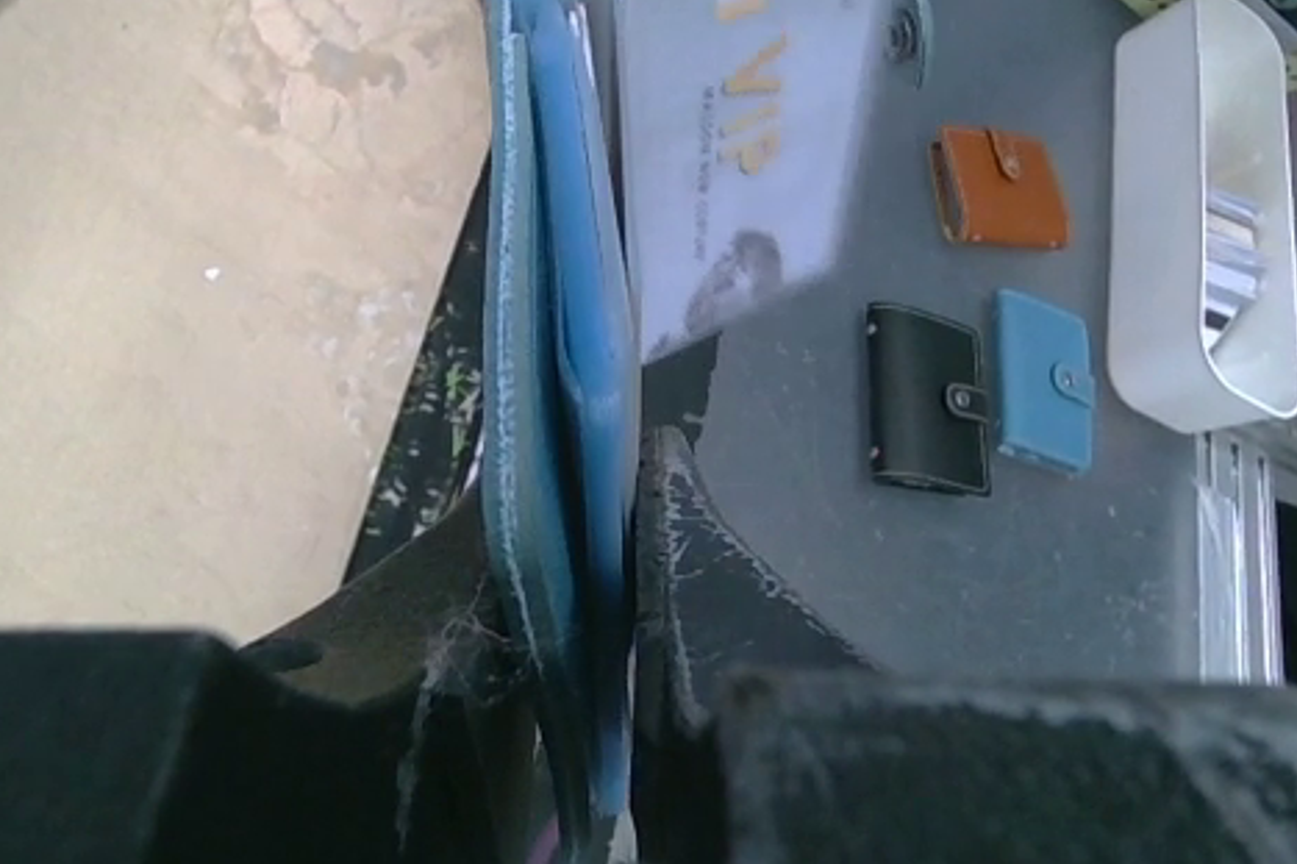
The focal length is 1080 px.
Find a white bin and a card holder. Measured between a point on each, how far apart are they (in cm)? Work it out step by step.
White bin: pixel (1198, 70), depth: about 77.6 cm
Card holder: pixel (995, 181), depth: about 71.3 cm
Offset across the image: about 18.8 cm
Depth offset = 77.6 - 71.3 = 6.3 cm
Distance = sqrt(offset across the image^2 + depth offset^2) = sqrt(18.8^2 + 6.3^2) = 19.8 cm
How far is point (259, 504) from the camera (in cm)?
44.8
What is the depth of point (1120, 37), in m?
0.87
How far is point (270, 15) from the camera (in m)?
0.52
